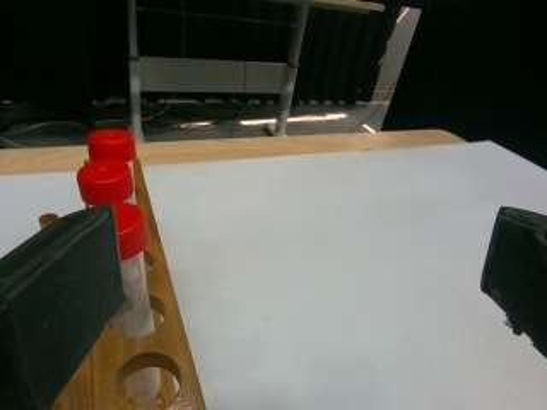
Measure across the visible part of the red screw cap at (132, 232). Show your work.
True span ≈ 1.8 cm
Opposite edges: (129, 204), (135, 255)
Span in the image = √((135 − 129)² + (255 − 204)²) = 51 px
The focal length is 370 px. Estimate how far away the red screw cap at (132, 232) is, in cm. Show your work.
Depth = focal length × true span / span in the image = 370 × 1.8 / 51 = 13.1 cm
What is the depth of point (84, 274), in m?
0.07
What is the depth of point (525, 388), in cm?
25.0
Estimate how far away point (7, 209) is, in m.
0.32
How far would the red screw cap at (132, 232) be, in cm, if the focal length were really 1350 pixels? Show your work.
Depth = focal length × true span / span in the image = 1350 × 1.8 / 51 = 47.6 cm
